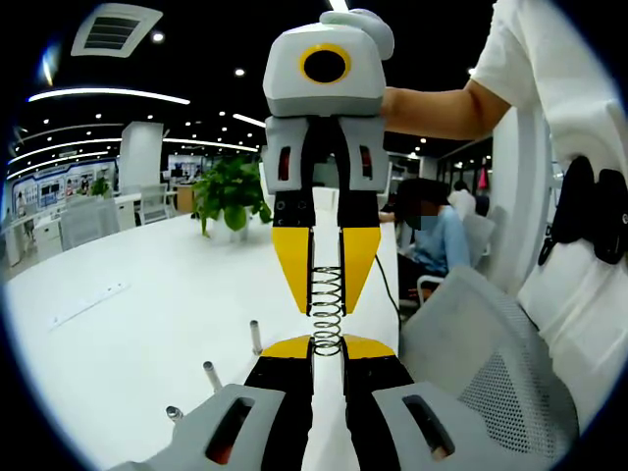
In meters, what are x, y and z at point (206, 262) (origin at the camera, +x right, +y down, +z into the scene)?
(-0.329, 0.066, 0.524)

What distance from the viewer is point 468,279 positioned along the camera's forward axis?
0.24 metres

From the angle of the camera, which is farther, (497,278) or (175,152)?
(175,152)

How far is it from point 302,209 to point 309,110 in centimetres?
7.0

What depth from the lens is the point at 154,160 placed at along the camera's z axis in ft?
12.85

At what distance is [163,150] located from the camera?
4.37 metres

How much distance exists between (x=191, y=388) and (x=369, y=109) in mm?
344

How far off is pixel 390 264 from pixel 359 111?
0.57 m

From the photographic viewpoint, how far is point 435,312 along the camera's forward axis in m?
0.28

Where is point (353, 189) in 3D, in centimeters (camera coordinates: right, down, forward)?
(1.8, -2.9, 11.7)

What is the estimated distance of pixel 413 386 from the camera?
51 millimetres

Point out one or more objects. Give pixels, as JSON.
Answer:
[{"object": "white table", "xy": [148, 314]}, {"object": "spring", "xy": [328, 318]}]

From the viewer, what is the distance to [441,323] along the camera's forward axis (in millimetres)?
250

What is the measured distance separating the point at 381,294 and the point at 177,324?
43.0 centimetres

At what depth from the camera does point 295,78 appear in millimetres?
94

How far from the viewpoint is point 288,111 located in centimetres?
12.0

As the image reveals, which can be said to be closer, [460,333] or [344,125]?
[344,125]

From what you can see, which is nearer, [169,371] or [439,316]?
[169,371]
